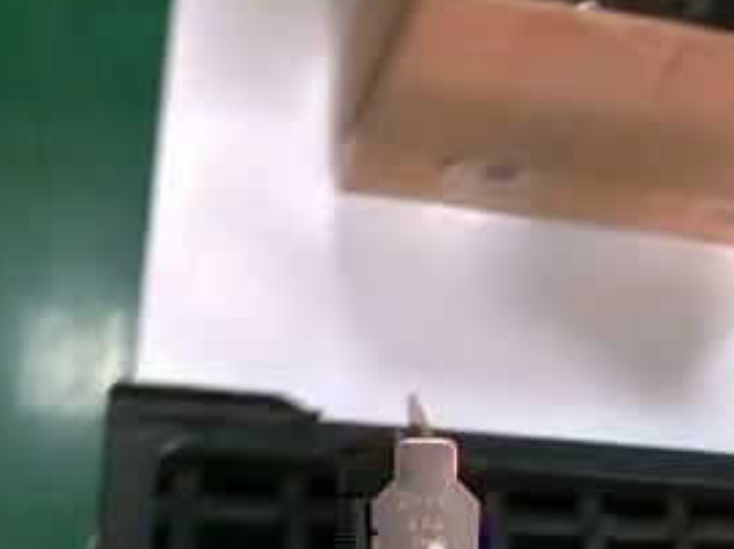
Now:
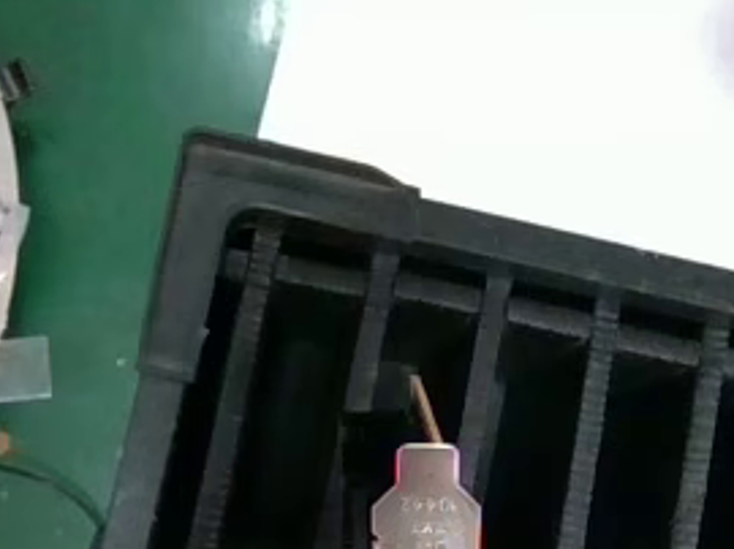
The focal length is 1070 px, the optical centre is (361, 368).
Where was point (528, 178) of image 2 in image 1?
hidden
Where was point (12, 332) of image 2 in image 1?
out of view
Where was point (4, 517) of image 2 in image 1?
out of view
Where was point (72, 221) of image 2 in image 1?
out of view
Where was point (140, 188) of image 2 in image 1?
out of view
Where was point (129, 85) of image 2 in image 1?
out of view
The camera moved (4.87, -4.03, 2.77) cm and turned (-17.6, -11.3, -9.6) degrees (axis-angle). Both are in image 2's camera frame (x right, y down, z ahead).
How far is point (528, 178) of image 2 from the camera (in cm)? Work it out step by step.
In image 1: hidden, so can't triangulate
Depth by eye ≈ 50.6 cm
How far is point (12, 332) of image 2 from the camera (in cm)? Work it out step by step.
In image 1: out of view, so can't triangulate
Depth by eye ≈ 112.5 cm
